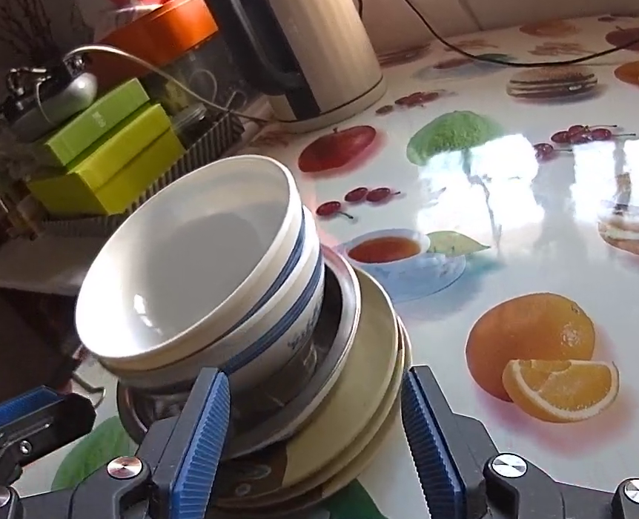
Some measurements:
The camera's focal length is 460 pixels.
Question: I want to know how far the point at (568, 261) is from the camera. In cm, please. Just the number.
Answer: 22.5

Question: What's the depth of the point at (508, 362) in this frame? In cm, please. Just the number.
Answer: 19.9

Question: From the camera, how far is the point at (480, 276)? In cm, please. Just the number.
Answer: 24.7

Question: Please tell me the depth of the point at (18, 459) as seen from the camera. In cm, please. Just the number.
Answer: 13.1

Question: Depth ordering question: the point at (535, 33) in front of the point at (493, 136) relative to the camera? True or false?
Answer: False.

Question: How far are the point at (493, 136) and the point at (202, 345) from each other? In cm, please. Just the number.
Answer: 29.8

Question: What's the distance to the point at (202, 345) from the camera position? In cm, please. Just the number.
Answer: 14.3

